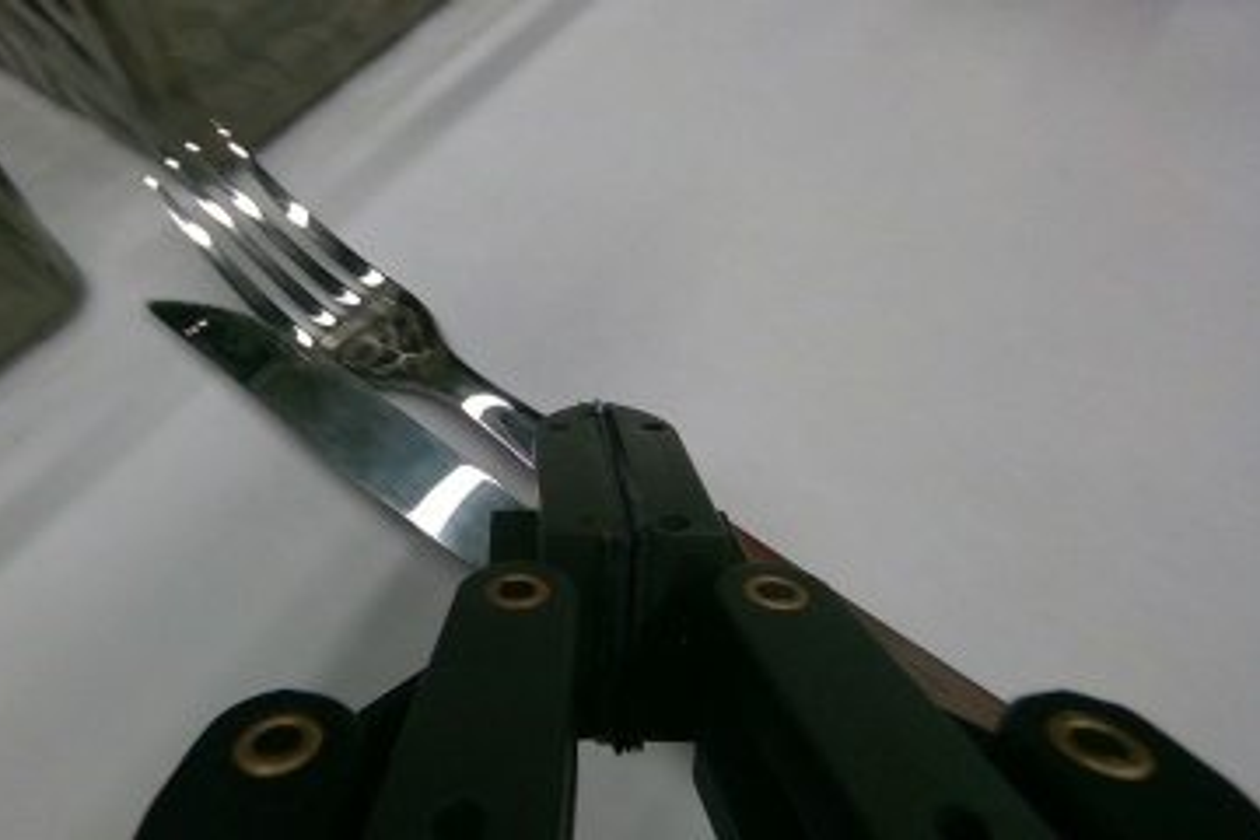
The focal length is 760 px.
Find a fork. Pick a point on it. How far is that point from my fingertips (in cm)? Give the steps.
Where the fingertips would meet: at (596, 469), depth ~ 11.4 cm
Fork: at (348, 313), depth ~ 15.0 cm
Forward = object depth - fingertip depth = 15.0 - 11.4 = 3.6 cm
Right of the fingertips ~ -4.6 cm
Down from the fingertips ~ -2.9 cm
Straight-line distance = sqrt(forward**2 + right**2 + down**2) = sqrt(3.6**2 + (-4.6)**2 + (-2.9)**2) = 6.5 cm
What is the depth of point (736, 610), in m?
0.068
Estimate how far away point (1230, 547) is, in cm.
13.4
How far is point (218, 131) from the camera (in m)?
0.161
